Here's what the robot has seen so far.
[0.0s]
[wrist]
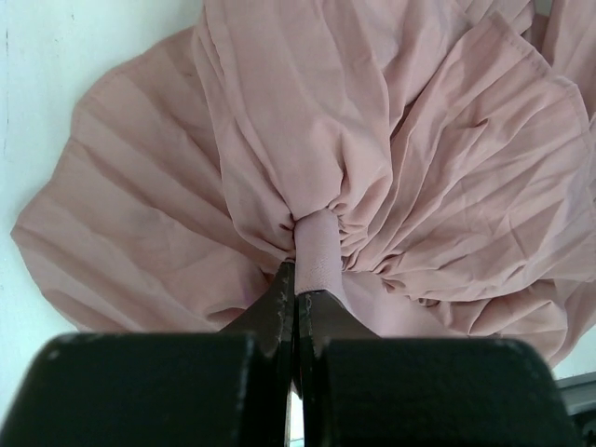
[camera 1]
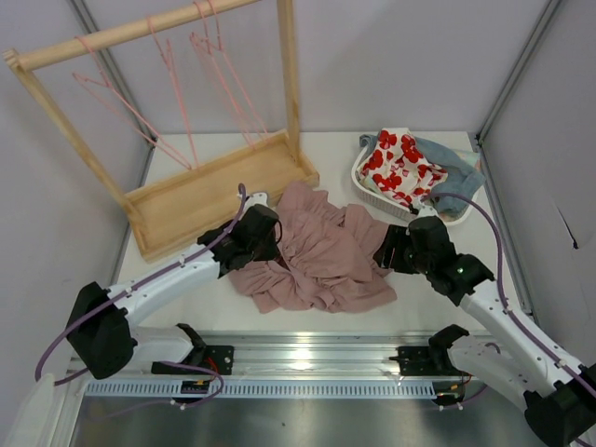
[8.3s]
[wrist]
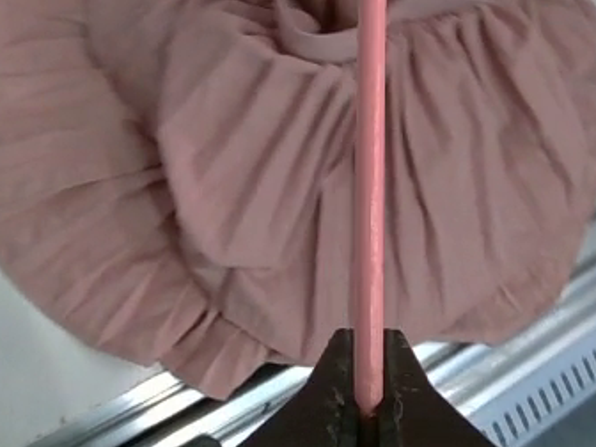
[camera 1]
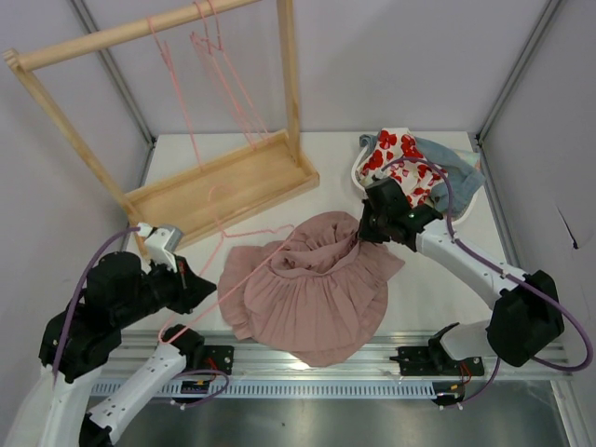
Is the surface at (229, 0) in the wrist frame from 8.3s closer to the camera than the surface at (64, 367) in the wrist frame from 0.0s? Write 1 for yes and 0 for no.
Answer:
0
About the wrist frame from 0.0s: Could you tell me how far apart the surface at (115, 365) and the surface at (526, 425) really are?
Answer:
1.4 inches
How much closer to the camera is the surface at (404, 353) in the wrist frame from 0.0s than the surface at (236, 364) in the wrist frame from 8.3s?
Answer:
14.3 inches
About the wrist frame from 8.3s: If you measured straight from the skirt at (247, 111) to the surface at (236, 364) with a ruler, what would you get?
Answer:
5.7 inches
